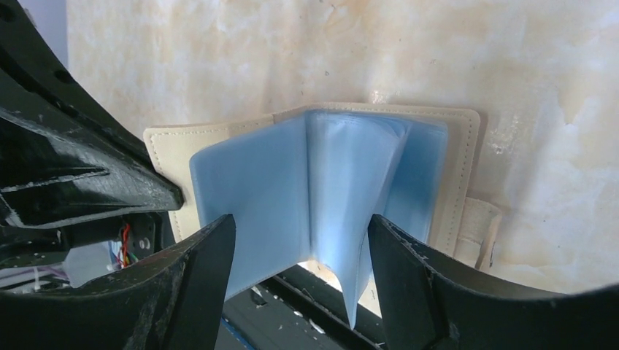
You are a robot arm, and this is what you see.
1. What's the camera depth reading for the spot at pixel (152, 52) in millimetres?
336
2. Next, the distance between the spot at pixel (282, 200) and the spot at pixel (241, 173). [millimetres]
30
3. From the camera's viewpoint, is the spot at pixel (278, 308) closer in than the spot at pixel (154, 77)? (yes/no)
Yes
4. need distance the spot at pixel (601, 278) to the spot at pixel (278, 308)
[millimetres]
198
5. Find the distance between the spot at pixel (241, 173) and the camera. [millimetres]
145
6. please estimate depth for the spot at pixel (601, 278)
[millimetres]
125
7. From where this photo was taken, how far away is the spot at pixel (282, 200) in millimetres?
165
